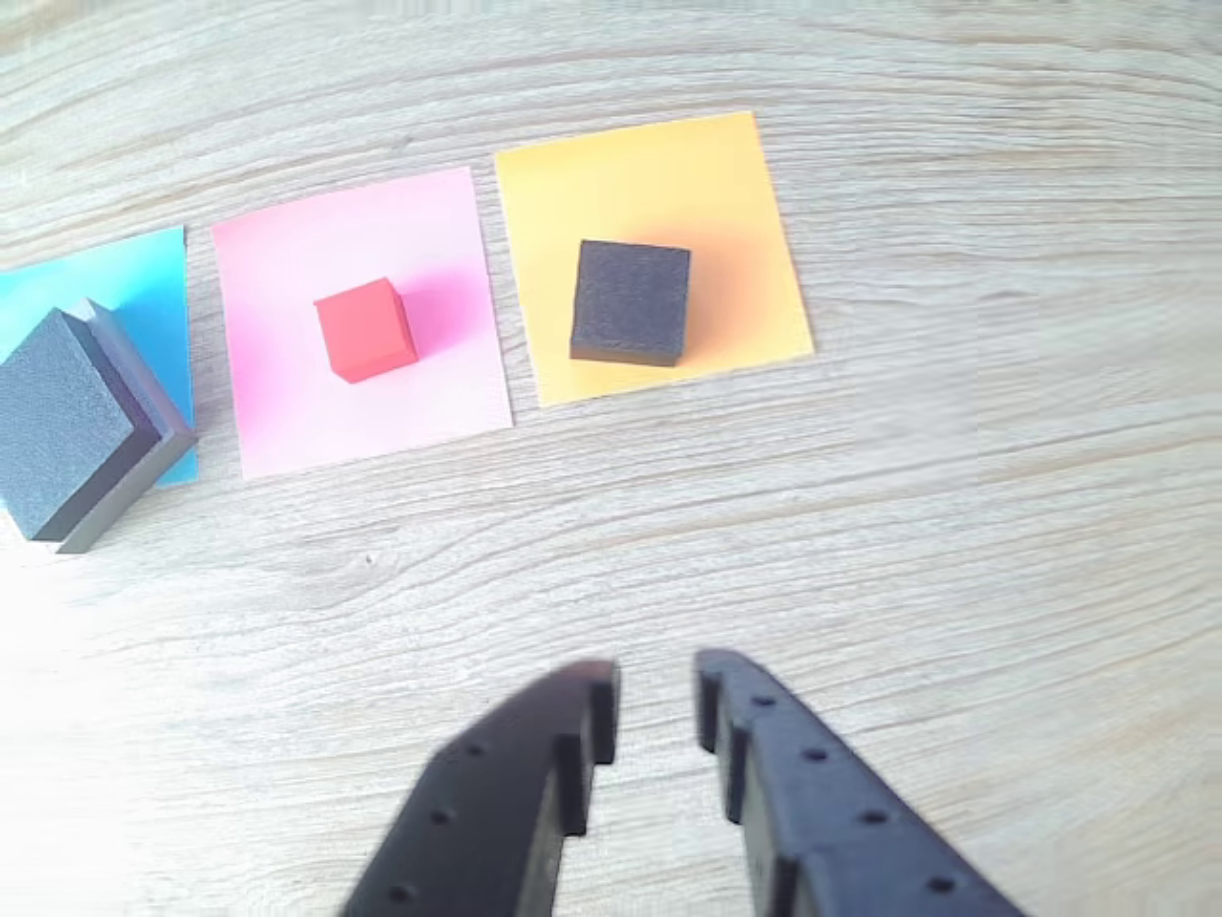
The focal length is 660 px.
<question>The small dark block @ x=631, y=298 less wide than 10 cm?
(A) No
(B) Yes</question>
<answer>B</answer>
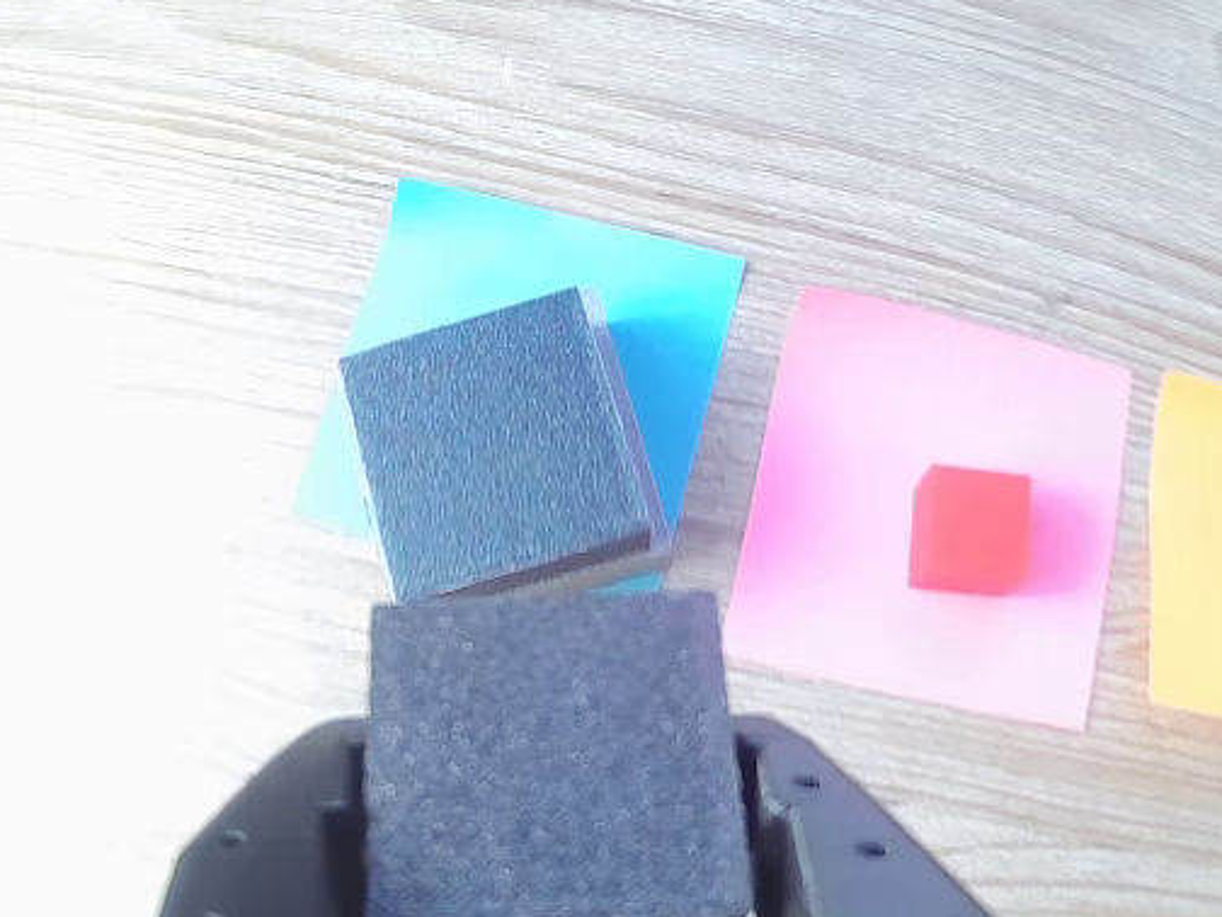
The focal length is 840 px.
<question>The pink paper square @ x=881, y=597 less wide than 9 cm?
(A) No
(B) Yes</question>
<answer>A</answer>
